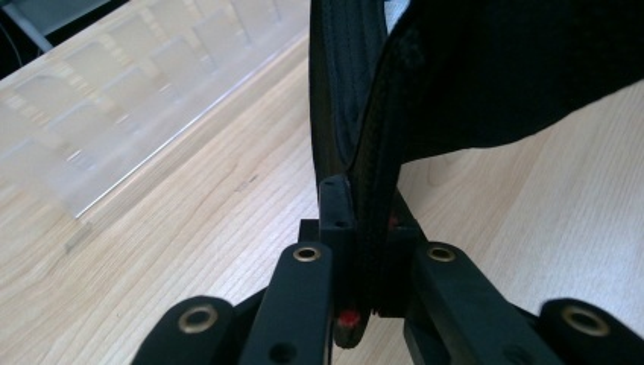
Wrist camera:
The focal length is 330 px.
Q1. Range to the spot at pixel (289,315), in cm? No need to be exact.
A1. 6 cm, roughly.

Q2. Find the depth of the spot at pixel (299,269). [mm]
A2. Roughly 67 mm from the viewpoint.

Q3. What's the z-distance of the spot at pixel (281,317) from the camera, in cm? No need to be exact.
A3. That's 6 cm.

